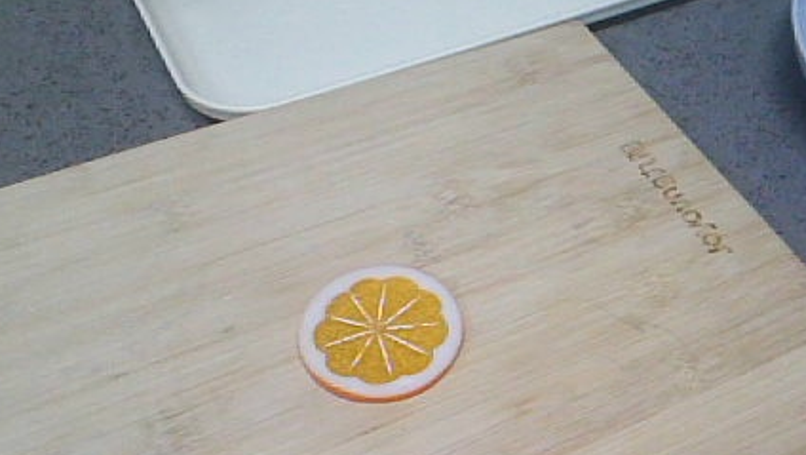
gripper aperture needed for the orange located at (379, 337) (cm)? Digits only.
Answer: 5.6
